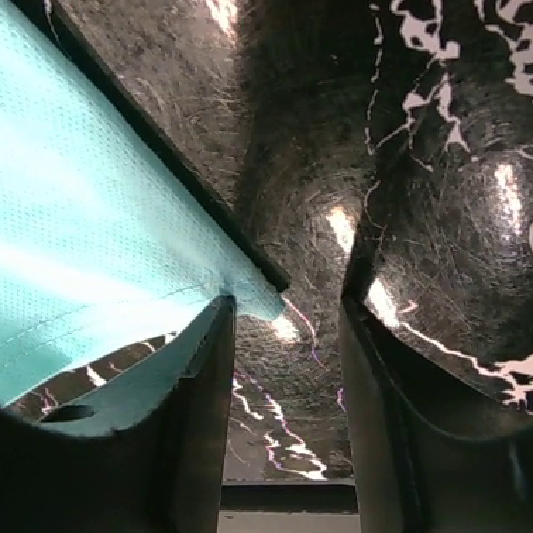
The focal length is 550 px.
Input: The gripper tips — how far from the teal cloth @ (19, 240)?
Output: 7.0 centimetres
